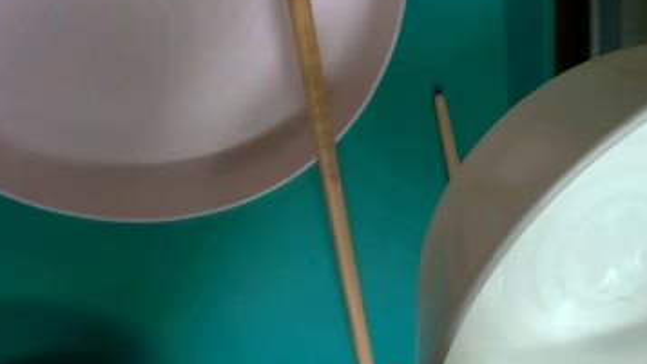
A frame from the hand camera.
Tell me if the surface at column 370, row 33 is nearer to the camera than 410 mm.
Yes
please estimate depth for the surface at column 55, row 210
Use mm. Use a full sentence.
In camera coordinates, the surface at column 55, row 210 has a depth of 232 mm.
What depth does the camera see the surface at column 405, row 341 at in mm? Use a full sentence.
Seen from the camera, the surface at column 405, row 341 lies at a depth of 298 mm.
Tell me the distance between the camera and the surface at column 368, row 343. Use mm. Use a full sentence.
The surface at column 368, row 343 has a depth from the camera of 281 mm.
Which is the far one, the surface at column 517, row 153 or the surface at column 290, row 196? Use a full sentence.
Looking at the surface at column 517, row 153 and the surface at column 290, row 196, the one further back is the surface at column 290, row 196.
Find the real distance, not the image one, between the surface at column 405, row 341 and the surface at column 370, row 33. Use mm. Reply in plain English.
Straight-line distance, the surface at column 405, row 341 to the surface at column 370, row 33: 159 mm.
